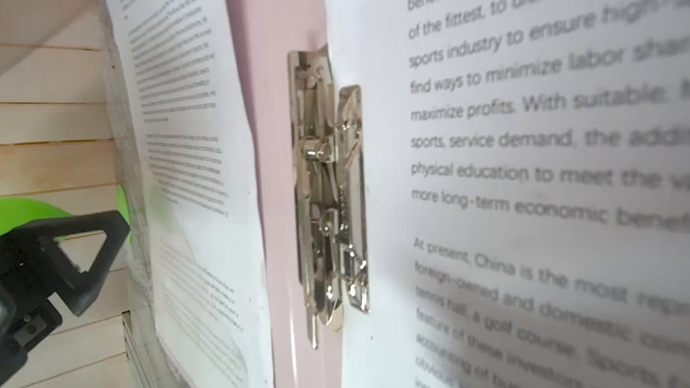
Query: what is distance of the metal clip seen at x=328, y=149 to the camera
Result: 13.0 centimeters.
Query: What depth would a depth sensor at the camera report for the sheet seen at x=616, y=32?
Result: 6.4 centimeters.
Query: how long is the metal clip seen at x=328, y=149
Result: 9.1 centimeters.
